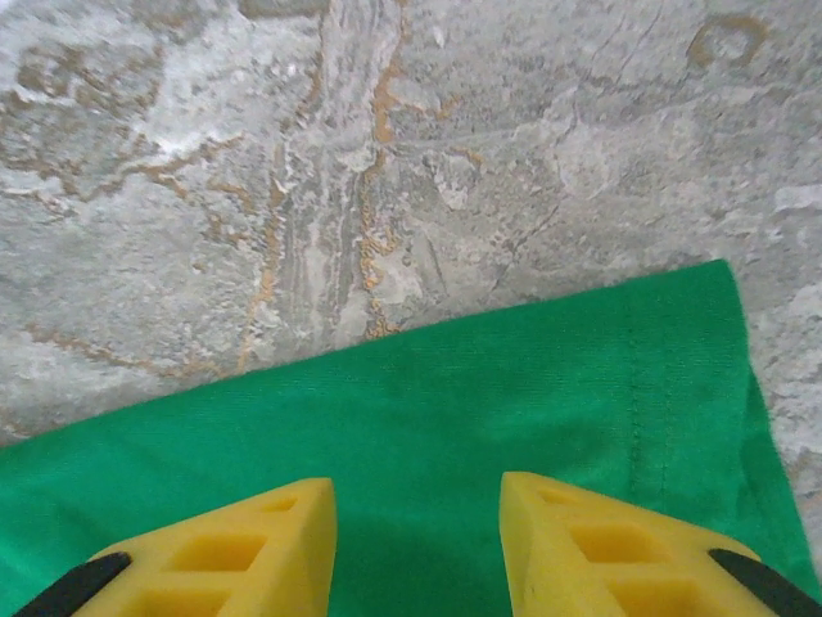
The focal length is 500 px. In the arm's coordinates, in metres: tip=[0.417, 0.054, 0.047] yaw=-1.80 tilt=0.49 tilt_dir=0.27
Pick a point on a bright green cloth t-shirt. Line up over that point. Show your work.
Bright green cloth t-shirt: pixel (424, 424)
Where the gripper would land: (445, 455)
Error right in the picture ≈ -0.004 m
Error up in the picture ≈ 0.007 m
Picture right, in the arm's axes = (cos(yaw), sin(yaw)) = (cos(-1.80), sin(-1.80)) = (-0.227, -0.974)
Picture up, in the arm's axes = (-sin(yaw), cos(yaw)) = (0.974, -0.227)
Move = error right × picture right + error up × picture up = -0.004 × (-0.227, -0.974) + 0.007 × (0.974, -0.227) = (0.008, 0.002) m
Goal = tip + move = (0.417, 0.054) + (0.008, 0.002) = (0.425, 0.056) m
Length of the move = √(0.008² + 0.002²) = 0.008 m
Lined up before the move (within 0.02 m)? 0.008 < 0.02, so yes
